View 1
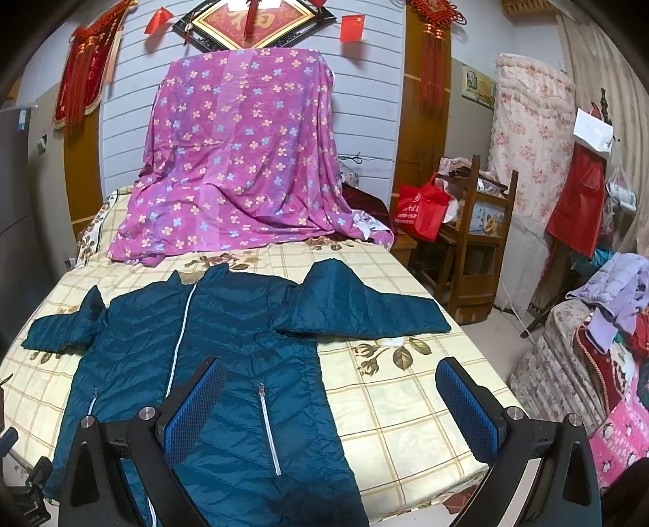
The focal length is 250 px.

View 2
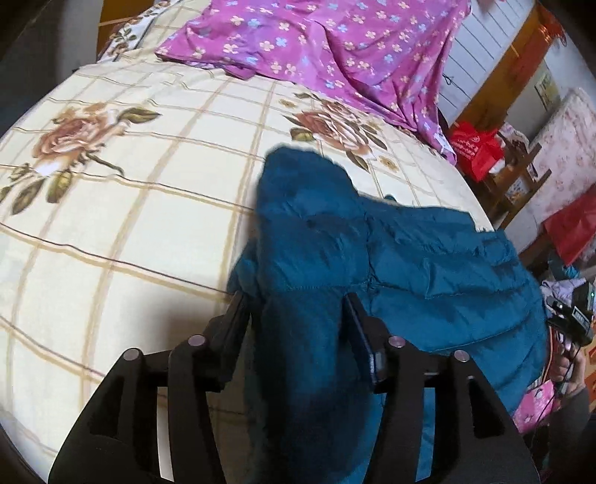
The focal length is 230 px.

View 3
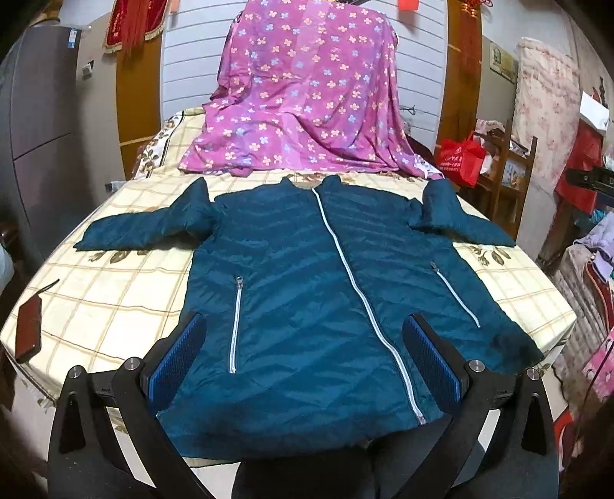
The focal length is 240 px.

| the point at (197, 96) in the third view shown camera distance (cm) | 102.1 |
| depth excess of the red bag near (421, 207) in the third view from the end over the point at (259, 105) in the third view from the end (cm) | 29.3 |
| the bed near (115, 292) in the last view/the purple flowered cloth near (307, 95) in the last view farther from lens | purple flowered cloth |
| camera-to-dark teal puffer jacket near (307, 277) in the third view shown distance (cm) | 35.8 |
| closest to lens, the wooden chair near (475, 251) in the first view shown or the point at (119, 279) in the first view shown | point at (119, 279) in the first view shown |
